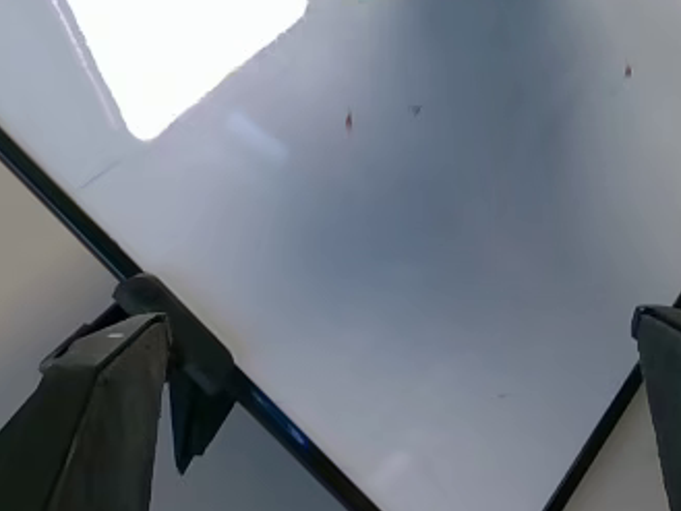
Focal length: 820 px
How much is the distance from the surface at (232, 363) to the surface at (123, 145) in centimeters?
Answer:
about 3.6 cm
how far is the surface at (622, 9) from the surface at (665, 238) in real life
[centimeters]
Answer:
about 5.0 cm
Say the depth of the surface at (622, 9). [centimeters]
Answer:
about 17.4 cm
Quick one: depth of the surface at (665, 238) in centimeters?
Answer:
about 16.1 cm
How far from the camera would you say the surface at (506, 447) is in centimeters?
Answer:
about 13.3 cm
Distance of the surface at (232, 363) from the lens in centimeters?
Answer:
about 11.6 cm
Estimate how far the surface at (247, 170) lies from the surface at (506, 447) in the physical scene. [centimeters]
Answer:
about 6.1 cm
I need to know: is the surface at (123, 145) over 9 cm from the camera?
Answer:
yes
